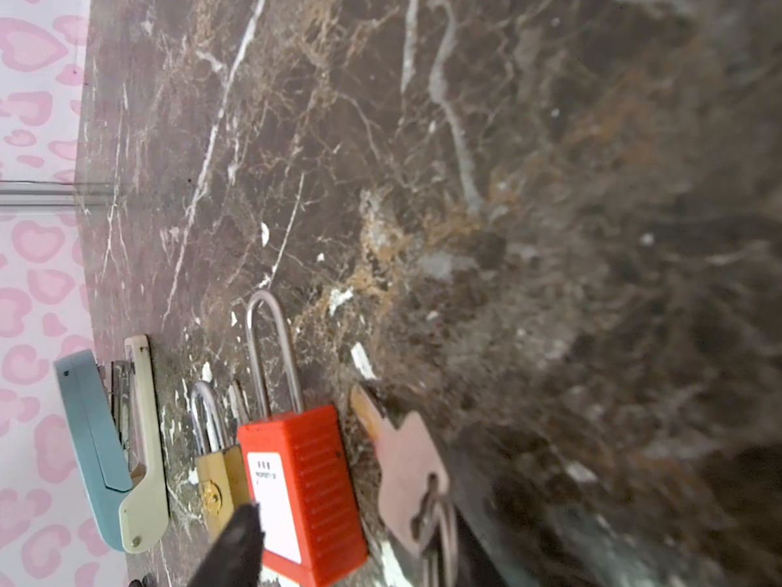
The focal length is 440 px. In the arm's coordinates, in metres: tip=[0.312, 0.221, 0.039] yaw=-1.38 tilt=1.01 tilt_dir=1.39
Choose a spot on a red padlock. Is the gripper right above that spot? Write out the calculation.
Red padlock: at (308, 495)
Going straight down, the gripper lands at: (395, 500)
Error right in the picture ≈ -0.031 m
Error up in the picture ≈ -0.013 m
Picture right, in the arm's axes = (cos(yaw), sin(yaw)) = (cos(-1.38), sin(-1.38)) = (0.190, -0.982)
Picture up, in the arm's axes = (-sin(yaw), cos(yaw)) = (0.982, 0.190)
Move = error right × picture right + error up × picture up = -0.031 × (0.190, -0.982) + (-0.013) × (0.982, 0.190) = (-0.019, 0.028) m
New position = tip + move = (0.312, 0.221) + (-0.019, 0.028) = (0.293, 0.249) m
Length of the move = √((-0.019)² + 0.028²) = 0.034 m
Lined up (within 0.02 m)? 0.034 ≥ 0.02, so no
